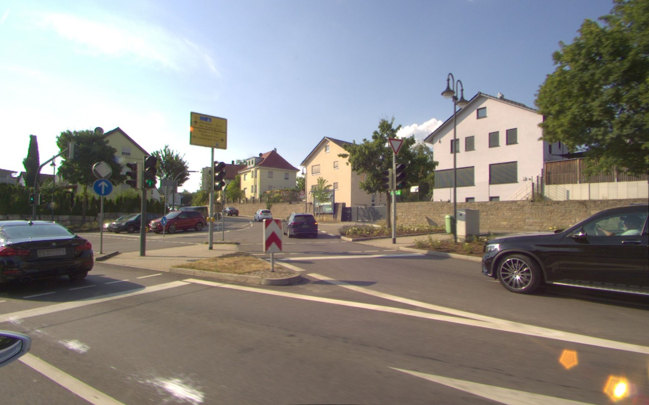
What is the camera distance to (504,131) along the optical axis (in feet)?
98.2

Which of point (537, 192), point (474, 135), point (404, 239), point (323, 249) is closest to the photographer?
point (323, 249)

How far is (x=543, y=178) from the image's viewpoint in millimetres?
25669

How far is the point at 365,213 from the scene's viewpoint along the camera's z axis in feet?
120

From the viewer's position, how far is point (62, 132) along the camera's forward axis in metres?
33.0

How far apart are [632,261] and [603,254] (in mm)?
349

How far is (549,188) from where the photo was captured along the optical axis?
2531 cm

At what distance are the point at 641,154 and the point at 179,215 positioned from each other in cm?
2619

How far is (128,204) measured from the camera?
37274mm

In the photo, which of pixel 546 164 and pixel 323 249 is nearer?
pixel 323 249

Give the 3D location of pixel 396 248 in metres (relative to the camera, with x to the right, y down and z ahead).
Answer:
(2.86, 1.54, 13.26)

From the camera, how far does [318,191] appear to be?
37.2 metres

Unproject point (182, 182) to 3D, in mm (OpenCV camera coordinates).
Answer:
(-19598, -3484, 45709)

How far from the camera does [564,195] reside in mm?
24557

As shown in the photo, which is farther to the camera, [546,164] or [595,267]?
[546,164]

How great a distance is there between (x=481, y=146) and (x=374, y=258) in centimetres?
2556

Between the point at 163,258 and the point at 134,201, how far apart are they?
3128 centimetres

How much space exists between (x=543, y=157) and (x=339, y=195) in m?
24.3

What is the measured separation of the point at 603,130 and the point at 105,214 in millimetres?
39972

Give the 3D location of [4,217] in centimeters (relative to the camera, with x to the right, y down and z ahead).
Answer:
(-2925, 75, 3032)

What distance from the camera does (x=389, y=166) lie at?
1964 centimetres

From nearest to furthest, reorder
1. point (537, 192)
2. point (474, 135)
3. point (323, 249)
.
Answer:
point (323, 249) → point (537, 192) → point (474, 135)

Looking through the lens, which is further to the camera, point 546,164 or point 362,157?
point 546,164
